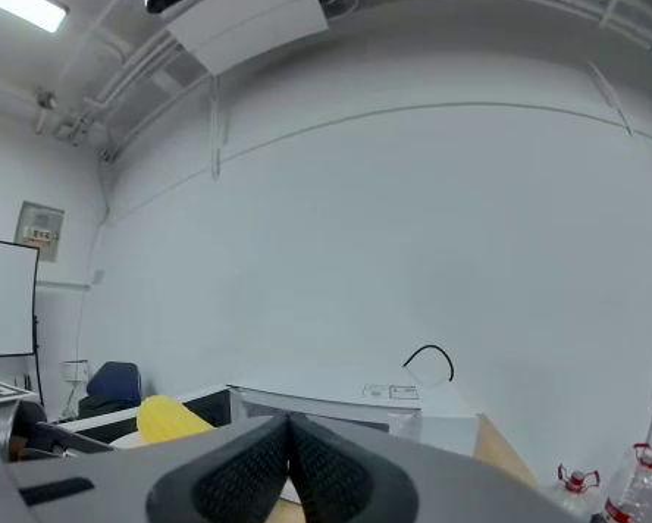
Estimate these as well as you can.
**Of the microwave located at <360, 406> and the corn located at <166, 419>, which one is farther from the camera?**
microwave

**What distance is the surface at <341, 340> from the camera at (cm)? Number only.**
83.2

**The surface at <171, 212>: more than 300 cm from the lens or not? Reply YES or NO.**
NO

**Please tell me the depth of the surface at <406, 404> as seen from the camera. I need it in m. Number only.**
0.269

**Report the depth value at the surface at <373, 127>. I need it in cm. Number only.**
102.8

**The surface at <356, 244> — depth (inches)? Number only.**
35.9

